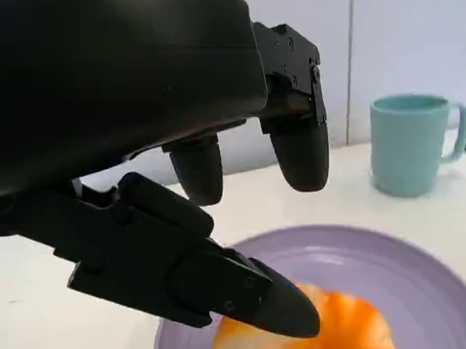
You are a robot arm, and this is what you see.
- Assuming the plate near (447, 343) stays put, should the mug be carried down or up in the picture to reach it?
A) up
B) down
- B
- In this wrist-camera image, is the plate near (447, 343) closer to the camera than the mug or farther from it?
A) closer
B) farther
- A
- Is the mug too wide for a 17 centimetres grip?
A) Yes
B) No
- B
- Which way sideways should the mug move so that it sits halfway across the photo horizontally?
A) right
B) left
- B
